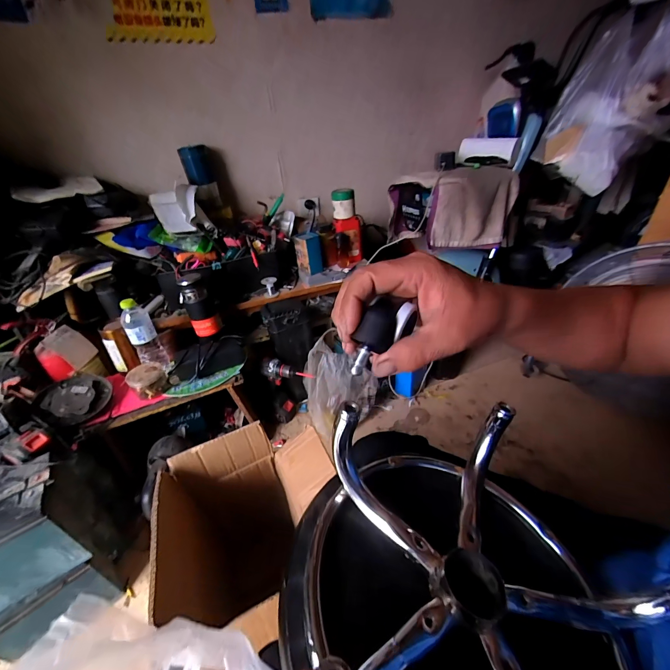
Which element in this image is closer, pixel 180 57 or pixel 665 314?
pixel 665 314

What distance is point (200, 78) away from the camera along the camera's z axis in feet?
3.36

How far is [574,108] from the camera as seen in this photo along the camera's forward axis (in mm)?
1032

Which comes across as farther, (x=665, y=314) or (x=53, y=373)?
(x=53, y=373)

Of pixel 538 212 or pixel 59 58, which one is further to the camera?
pixel 538 212

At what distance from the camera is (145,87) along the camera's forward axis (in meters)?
1.01

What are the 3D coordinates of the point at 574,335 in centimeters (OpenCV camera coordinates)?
(25.0, 0.0, 33.4)

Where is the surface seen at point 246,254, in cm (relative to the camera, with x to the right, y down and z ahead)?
(-27.7, -25.3, 100.9)

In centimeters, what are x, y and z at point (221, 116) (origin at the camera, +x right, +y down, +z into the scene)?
(-40.5, -78.1, 114.8)

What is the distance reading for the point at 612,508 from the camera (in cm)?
85.4

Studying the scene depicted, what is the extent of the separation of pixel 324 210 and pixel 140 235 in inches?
28.09

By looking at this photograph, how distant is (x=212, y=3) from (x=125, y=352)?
3.377 feet

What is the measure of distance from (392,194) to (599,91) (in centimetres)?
69.6

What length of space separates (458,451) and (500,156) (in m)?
1.00

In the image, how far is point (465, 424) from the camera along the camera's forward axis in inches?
42.46

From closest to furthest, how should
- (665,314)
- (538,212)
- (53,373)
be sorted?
(665,314) < (53,373) < (538,212)

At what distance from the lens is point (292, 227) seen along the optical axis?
1.26m

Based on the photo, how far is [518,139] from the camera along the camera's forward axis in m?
1.10

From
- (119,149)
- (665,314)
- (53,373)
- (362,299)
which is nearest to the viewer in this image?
(362,299)

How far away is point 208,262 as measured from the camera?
0.98m

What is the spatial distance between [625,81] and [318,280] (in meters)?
1.10

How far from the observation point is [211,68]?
101.0cm

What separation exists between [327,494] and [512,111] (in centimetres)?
135.4
